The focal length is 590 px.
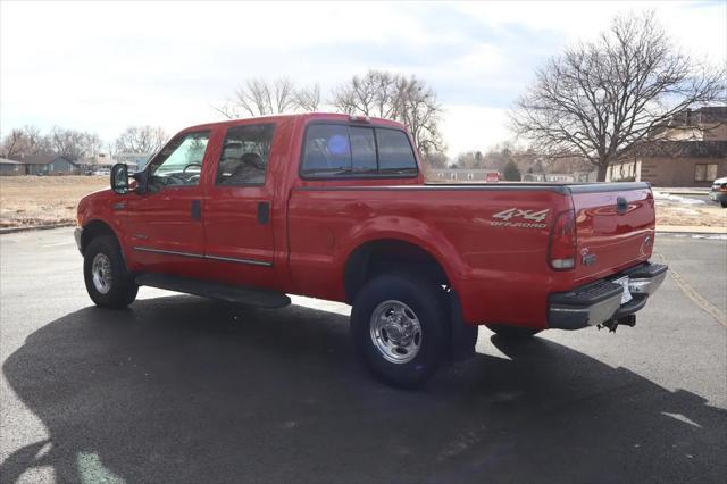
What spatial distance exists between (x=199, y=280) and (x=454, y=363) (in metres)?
2.64

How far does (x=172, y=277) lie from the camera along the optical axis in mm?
5984

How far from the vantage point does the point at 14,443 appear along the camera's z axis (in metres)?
3.40

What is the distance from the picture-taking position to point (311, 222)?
15.0 ft

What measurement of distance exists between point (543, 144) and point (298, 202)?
3112 centimetres

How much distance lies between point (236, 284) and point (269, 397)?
5.08 feet

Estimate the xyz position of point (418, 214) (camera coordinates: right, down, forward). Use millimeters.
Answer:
(372, -188, 3963)

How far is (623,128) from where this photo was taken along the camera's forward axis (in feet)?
109

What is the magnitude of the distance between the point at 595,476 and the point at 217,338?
3.61 m

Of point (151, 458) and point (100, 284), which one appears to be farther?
point (100, 284)

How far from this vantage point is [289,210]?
4734 millimetres

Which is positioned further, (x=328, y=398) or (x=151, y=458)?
(x=328, y=398)

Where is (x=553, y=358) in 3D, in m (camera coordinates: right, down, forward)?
(1.60, 0.98, 4.95)

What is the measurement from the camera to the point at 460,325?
411 centimetres

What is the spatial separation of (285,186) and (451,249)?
1631 millimetres

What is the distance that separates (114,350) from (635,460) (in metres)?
4.15

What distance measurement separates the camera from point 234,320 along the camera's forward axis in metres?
6.19

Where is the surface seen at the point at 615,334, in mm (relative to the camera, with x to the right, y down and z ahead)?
(2418, 890, 5645)

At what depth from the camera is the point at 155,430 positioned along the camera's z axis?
141 inches

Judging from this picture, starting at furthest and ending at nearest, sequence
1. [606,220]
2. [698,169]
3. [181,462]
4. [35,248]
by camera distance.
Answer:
[698,169]
[35,248]
[606,220]
[181,462]

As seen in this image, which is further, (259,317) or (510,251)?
(259,317)

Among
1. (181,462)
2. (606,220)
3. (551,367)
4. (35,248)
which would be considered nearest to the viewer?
(181,462)

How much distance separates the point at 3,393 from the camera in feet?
13.6
